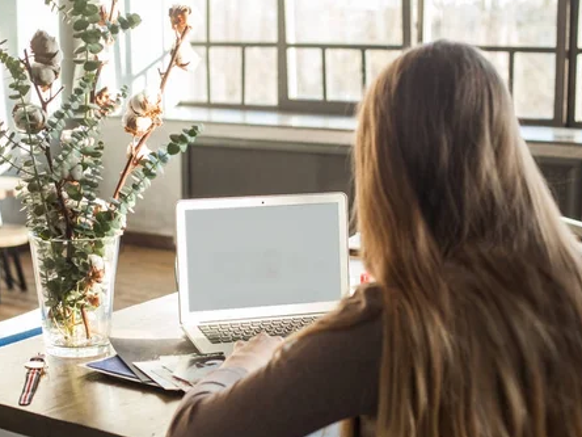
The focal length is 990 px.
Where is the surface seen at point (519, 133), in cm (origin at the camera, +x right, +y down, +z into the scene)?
(27, -10, 116)

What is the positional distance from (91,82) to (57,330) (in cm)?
42

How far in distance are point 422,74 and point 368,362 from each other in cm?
33

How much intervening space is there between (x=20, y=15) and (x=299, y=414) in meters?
5.42

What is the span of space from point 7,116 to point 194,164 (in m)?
1.20

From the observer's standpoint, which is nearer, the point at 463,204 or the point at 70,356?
the point at 463,204

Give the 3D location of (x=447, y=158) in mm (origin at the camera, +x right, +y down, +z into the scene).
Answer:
(175, -67, 1106)

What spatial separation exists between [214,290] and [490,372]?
848 mm

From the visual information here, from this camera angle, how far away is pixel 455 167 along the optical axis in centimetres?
111

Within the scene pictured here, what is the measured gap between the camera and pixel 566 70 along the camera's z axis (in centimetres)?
534

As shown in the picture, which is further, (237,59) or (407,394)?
(237,59)

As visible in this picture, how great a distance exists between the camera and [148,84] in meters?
6.69

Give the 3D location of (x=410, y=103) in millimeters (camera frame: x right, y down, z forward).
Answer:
(134, -129, 1108)

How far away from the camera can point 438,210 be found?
113 centimetres

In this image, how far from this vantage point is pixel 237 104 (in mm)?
6601

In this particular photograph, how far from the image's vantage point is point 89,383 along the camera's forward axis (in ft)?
5.01

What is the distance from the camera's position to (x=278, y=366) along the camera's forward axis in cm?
112

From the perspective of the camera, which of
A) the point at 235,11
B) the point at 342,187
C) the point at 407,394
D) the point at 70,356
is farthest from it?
the point at 235,11

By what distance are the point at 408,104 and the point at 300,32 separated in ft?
17.3

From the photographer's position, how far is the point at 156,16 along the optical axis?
21.7ft

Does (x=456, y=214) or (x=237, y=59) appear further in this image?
(x=237, y=59)

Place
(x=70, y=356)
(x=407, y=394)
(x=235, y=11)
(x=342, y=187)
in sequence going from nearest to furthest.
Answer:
(x=407, y=394) < (x=70, y=356) < (x=342, y=187) < (x=235, y=11)

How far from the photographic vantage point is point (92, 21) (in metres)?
1.58
